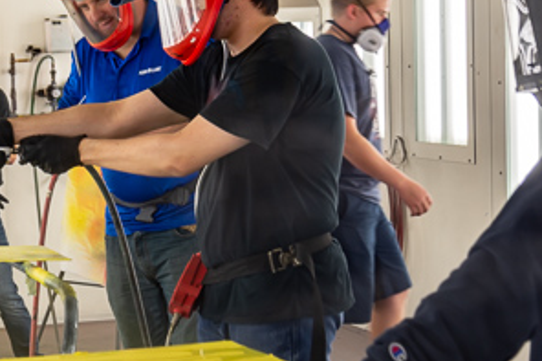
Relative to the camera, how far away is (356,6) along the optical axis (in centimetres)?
473

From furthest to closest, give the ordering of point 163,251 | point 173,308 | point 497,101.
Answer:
1. point 497,101
2. point 163,251
3. point 173,308

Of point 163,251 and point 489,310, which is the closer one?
point 489,310

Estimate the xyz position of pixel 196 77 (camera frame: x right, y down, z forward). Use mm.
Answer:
(-174, -241, 2787)

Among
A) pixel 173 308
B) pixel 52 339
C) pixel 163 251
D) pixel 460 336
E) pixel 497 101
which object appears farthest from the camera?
pixel 52 339

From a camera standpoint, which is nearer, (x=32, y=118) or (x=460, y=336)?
(x=460, y=336)

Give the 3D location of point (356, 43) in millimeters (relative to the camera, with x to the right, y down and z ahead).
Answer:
(341, -550, 4768)

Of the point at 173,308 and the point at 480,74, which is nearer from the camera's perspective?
the point at 173,308

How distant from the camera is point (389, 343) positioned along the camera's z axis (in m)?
1.44

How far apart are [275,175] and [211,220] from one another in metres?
0.18

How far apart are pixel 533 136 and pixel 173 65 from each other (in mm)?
2022

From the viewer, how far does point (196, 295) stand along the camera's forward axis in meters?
2.52

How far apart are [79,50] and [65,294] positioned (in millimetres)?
1725

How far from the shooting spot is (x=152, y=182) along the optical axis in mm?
3645

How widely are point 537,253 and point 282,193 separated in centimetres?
97

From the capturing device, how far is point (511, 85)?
5.26 m

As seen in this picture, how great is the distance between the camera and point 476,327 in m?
1.45

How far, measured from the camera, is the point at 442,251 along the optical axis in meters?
5.92

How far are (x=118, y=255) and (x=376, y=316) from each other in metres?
1.40

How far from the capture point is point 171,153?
93.6 inches

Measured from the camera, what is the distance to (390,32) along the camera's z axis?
6267 millimetres

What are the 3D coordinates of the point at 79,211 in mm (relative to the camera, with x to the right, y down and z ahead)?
(-925, 151, 5729)

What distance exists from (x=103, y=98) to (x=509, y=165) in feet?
7.11
